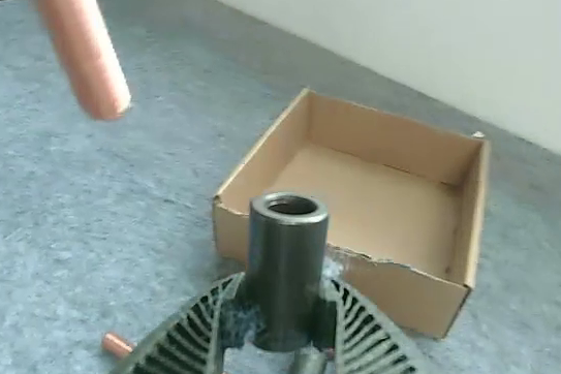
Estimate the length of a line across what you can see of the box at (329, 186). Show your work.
Real size ≈ 15.2 cm
Endpoints: (247, 154), (478, 244)
Size in the image = √((478 - 247)² + (244 - 154)²) = 248 px
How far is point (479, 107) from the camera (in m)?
0.475
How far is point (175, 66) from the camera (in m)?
0.493
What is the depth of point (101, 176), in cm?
35.4
